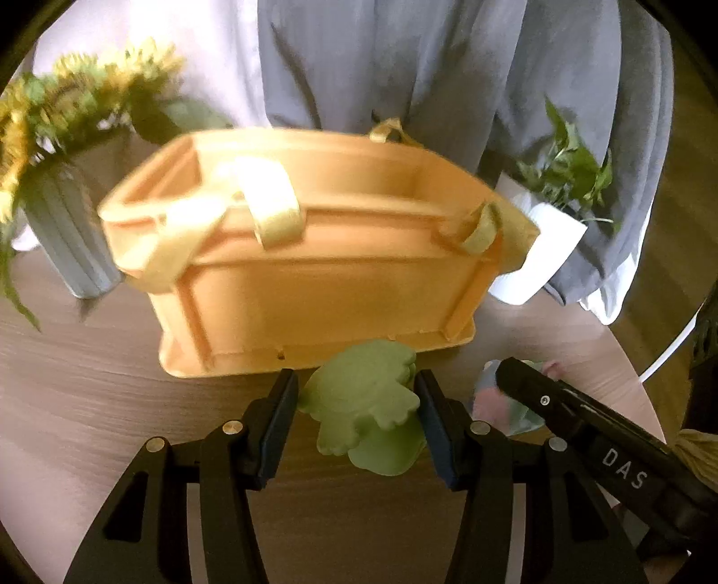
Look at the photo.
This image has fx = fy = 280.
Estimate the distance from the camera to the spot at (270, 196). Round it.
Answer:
~0.10 metres.
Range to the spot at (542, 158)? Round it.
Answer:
~0.32 metres.
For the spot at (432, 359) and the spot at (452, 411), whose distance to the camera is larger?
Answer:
The spot at (432, 359).
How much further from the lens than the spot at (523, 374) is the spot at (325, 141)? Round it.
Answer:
~0.12 metres.
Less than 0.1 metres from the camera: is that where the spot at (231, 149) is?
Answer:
Nope.
